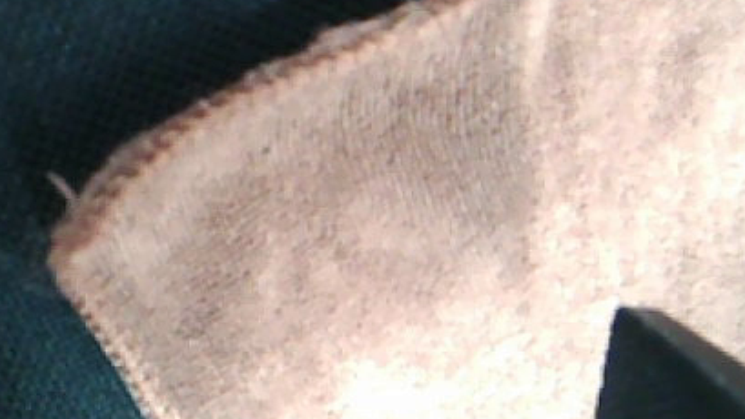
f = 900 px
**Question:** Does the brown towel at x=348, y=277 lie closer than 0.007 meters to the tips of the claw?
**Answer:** no

